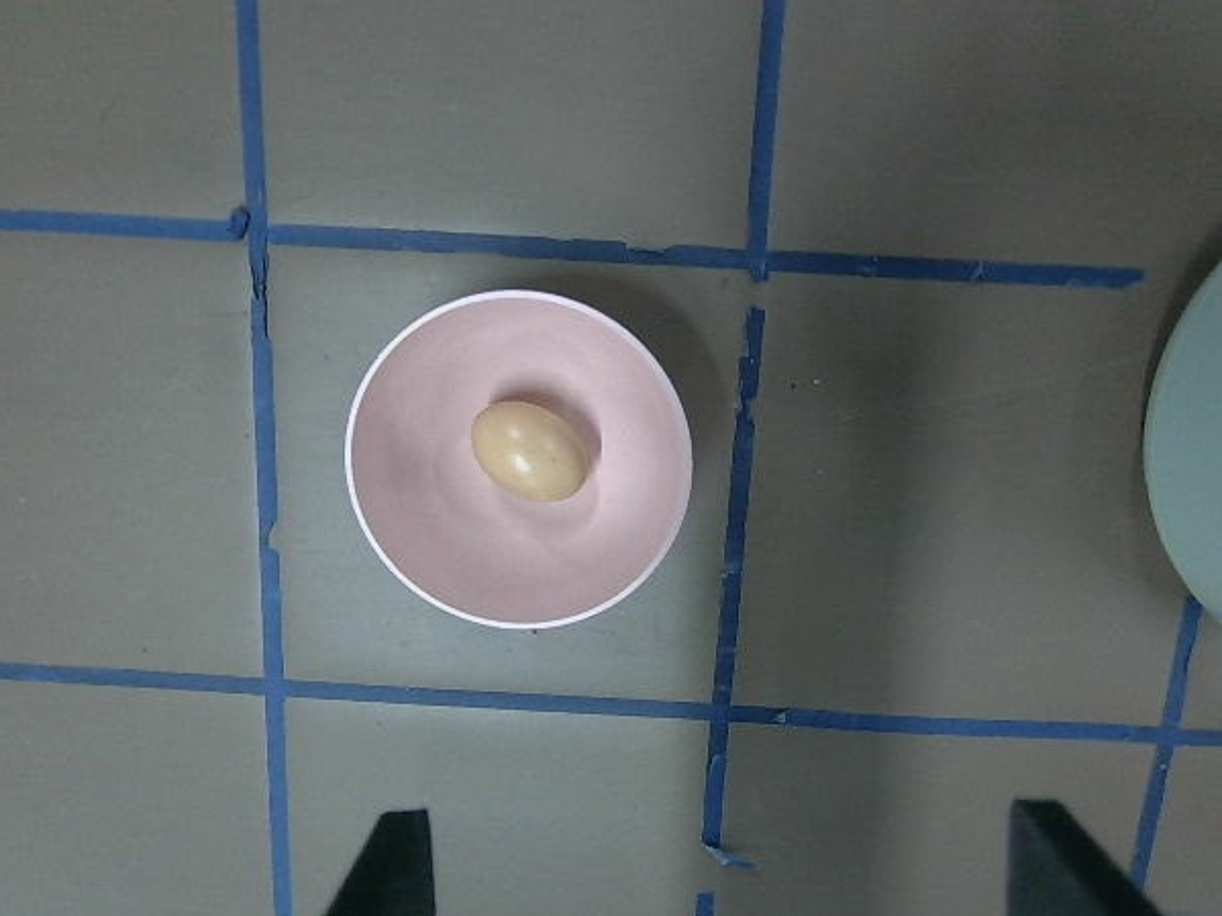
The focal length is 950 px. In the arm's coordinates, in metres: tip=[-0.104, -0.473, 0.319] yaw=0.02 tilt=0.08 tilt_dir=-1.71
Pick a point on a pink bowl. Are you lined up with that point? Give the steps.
Pink bowl: pixel (500, 560)
Where the gripper would land: (679, 515)
Error right in the image ≈ -0.086 m
Error up in the image ≈ -0.029 m
Image right, in the arm's axes = (cos(yaw), sin(yaw)) = (cos(0.02), sin(0.02)) = (1.000, 0.020)
Image up, in the arm's axes = (-sin(yaw), cos(yaw)) = (-0.020, 1.000)
Move = error right × image right + error up × image up = -0.086 × (1.000, 0.020) + (-0.029) × (-0.020, 1.000) = (-0.085, -0.031) m
Target = tip + move = (-0.104, -0.473) + (-0.085, -0.031) = (-0.189, -0.504) m
Distance to move = √((-0.085)² + (-0.031)²) = 0.090 m
Lined up (within 0.02 m)? 0.090 ≥ 0.02, so no
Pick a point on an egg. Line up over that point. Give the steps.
Egg: pixel (527, 449)
Where the gripper would land: (679, 515)
Error right in the image ≈ -0.068 m
Error up in the image ≈ 0.026 m
Image right, in the arm's axes = (cos(yaw), sin(yaw)) = (cos(0.02), sin(0.02)) = (1.000, 0.020)
Image up, in the arm's axes = (-sin(yaw), cos(yaw)) = (-0.020, 1.000)
Move = error right × image right + error up × image up = -0.068 × (1.000, 0.020) + 0.026 × (-0.020, 1.000) = (-0.069, 0.025) m
Target = tip + move = (-0.104, -0.473) + (-0.069, 0.025) = (-0.173, -0.448) m
Distance to move = √((-0.069)² + 0.025²) = 0.073 m
Lined up to begin with (within 0.02 m)? 0.073 ≥ 0.02, so no
